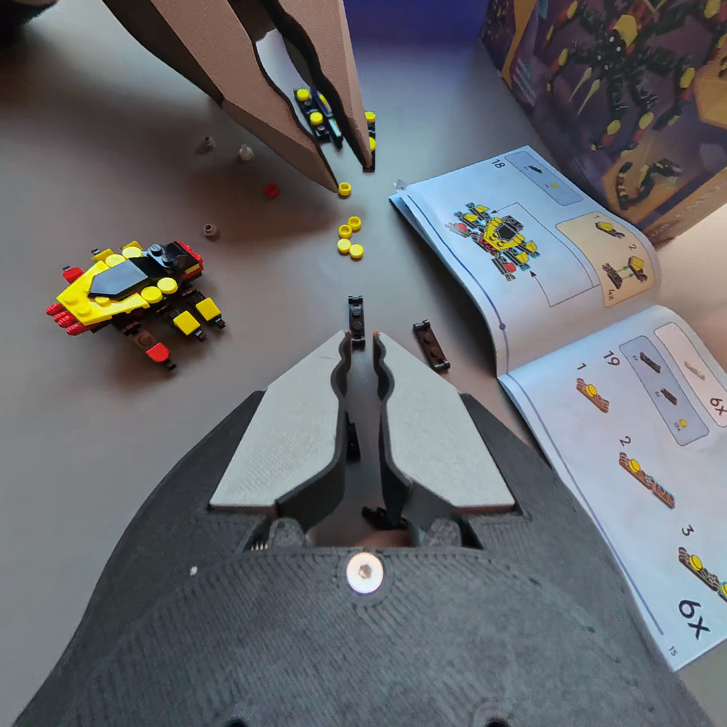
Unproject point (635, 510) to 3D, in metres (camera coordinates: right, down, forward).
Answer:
(0.124, 0.067, 0.139)

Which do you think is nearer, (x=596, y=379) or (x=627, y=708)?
(x=627, y=708)

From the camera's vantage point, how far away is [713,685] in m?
0.122

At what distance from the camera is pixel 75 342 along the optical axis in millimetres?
161

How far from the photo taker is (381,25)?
234 millimetres

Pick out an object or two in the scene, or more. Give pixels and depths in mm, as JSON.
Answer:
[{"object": "red stud", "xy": [271, 190], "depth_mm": 186}, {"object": "open instruction booklet", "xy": [551, 275], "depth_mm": 153}, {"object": "black plate", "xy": [356, 314], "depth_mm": 162}]

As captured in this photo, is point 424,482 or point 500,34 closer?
point 424,482

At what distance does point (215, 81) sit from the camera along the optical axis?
133mm

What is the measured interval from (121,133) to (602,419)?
1.091 ft

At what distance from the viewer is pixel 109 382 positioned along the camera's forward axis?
0.155m

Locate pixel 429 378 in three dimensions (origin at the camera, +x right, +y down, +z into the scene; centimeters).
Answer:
(2.2, 0.5, 10.2)

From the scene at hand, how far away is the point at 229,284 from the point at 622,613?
189mm

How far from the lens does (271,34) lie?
0.230 meters

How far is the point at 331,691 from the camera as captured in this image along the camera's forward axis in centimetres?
3.8

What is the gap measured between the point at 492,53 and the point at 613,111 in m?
0.120

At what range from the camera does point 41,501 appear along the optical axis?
0.457 ft

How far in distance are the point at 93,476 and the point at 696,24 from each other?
319mm

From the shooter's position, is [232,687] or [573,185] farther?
[573,185]
